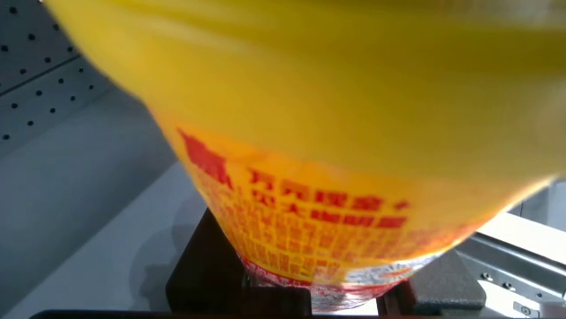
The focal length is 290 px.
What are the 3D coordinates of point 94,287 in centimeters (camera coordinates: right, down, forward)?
(-15.3, 10.4, 23.5)

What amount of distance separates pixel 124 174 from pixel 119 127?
0.07 m

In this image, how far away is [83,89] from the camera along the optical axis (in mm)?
352

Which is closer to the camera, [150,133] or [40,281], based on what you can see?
[40,281]

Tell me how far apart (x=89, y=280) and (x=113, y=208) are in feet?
0.23

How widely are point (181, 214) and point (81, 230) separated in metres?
0.09

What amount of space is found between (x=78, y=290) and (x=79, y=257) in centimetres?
2.9

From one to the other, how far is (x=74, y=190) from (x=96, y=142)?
0.210 ft

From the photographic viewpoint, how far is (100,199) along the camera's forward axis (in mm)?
286

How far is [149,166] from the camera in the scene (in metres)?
0.32

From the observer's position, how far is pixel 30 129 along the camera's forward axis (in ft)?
1.04

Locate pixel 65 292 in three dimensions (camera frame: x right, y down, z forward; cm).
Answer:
(-17.4, 10.6, 23.1)

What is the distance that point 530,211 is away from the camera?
1.404ft

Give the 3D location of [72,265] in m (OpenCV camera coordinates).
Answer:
(-0.177, 0.090, 0.245)

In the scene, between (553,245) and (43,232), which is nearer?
(43,232)

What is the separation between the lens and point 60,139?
0.33 metres

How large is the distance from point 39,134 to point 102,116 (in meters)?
0.07

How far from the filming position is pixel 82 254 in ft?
0.82

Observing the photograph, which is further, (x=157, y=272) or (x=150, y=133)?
(x=150, y=133)

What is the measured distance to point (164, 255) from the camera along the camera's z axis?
256 mm

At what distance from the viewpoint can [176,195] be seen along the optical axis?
29.4cm
